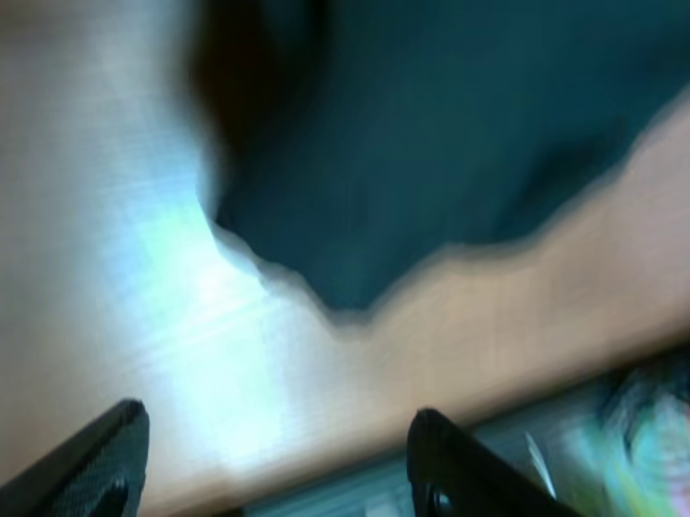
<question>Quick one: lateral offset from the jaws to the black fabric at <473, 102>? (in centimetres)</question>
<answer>Best guess: 7.6 centimetres right.</answer>
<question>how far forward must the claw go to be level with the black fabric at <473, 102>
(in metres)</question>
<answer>That'd be 0.120 metres.</answer>
